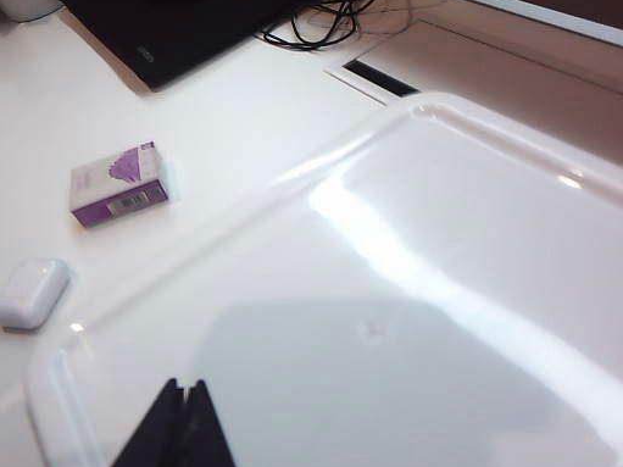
How much length does the purple-and-white box have? Tell me briefly.

7.5cm.

